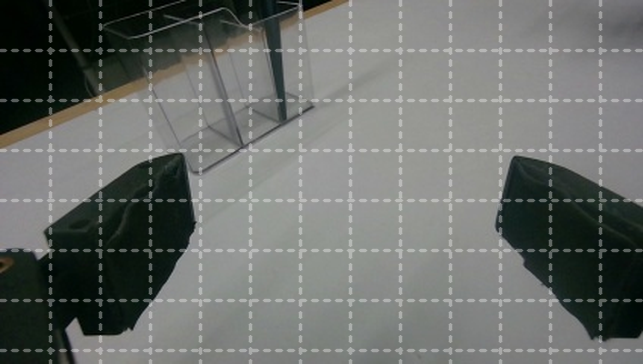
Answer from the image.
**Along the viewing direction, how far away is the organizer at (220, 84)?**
Somewhere near 22.8 centimetres.

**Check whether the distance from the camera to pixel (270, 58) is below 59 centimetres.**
Yep

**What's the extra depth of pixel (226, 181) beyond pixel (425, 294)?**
Estimated 8.1 centimetres.

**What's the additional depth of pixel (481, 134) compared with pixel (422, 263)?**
Depth difference is 7.6 centimetres.

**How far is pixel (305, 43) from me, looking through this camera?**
Pixel (305, 43) sits about 26.1 centimetres away.

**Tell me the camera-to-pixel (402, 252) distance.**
Roughly 17.3 centimetres from the viewpoint.

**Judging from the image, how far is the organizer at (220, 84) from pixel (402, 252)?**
About 16.4 centimetres apart.

